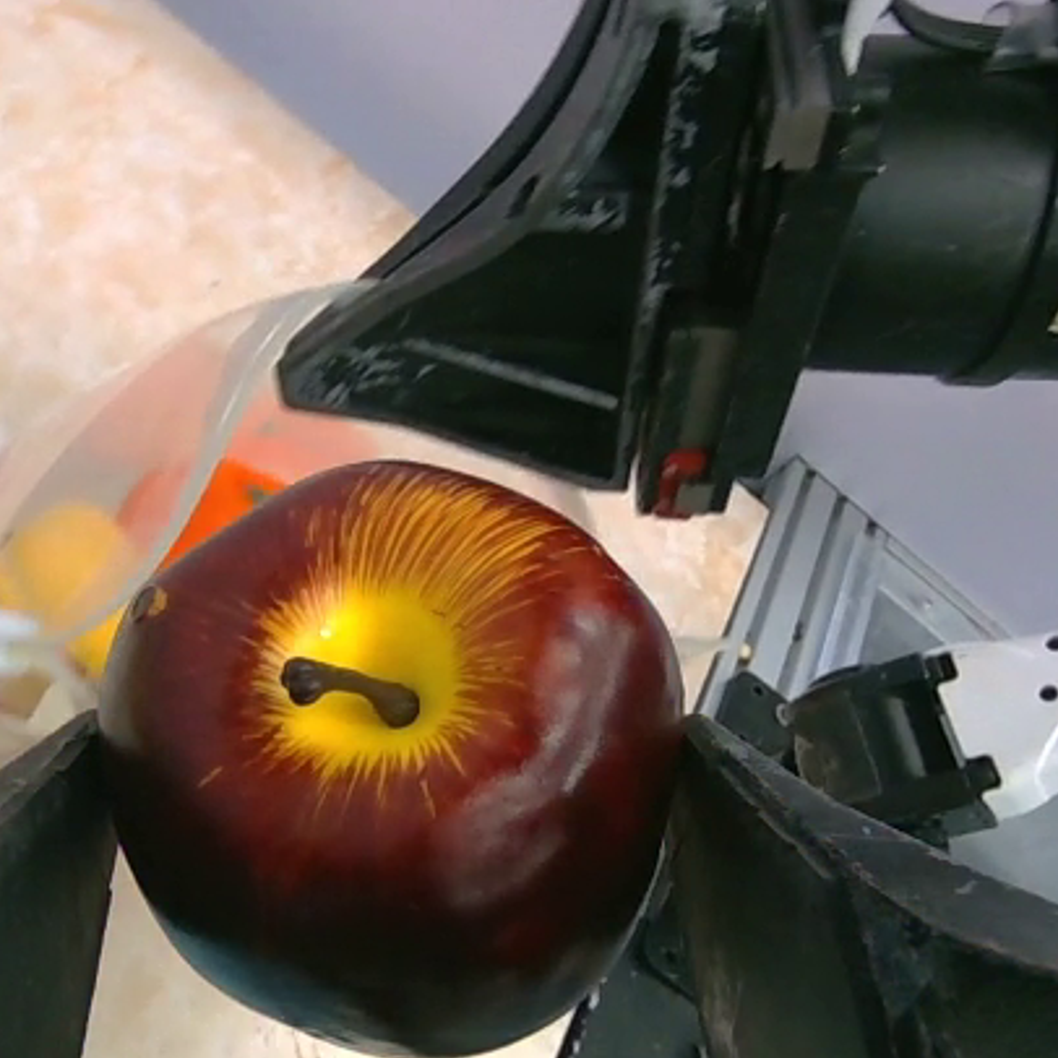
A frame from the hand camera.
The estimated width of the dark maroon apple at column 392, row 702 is 7 centimetres.
